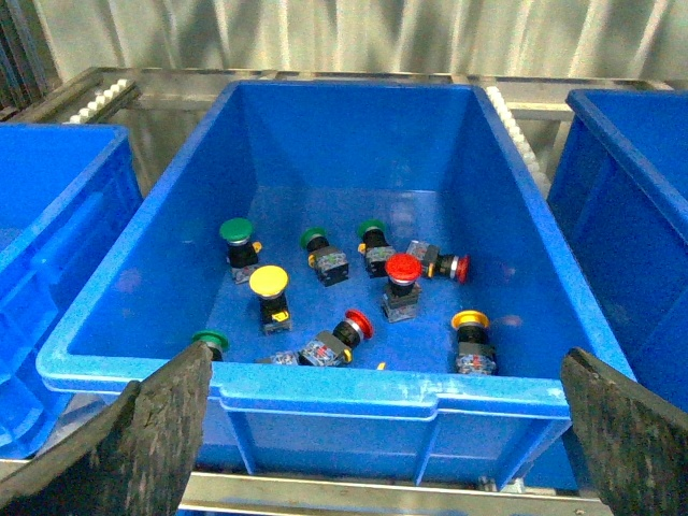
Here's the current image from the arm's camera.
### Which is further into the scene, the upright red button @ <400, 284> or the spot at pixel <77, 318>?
The upright red button @ <400, 284>

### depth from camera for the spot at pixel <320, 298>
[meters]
0.532 m

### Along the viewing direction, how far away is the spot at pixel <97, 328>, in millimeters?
299 mm

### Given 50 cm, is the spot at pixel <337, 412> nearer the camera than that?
Yep

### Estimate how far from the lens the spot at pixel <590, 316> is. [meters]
0.282 m

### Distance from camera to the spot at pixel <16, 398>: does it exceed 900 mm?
Nope

